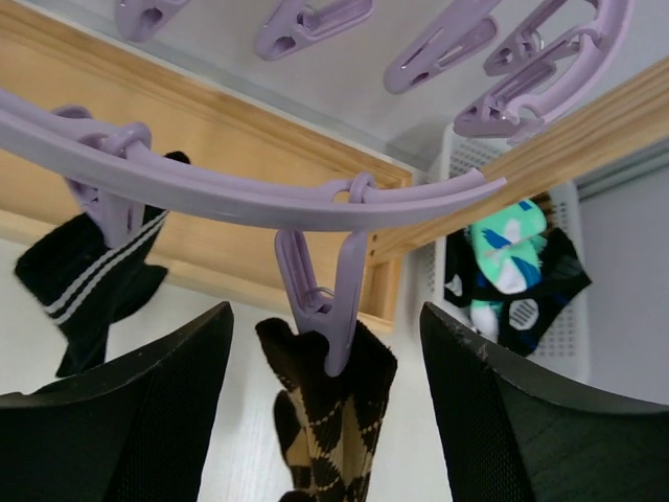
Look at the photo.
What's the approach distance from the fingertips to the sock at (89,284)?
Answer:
About 0.7 centimeters.
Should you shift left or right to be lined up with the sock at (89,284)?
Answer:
Left.
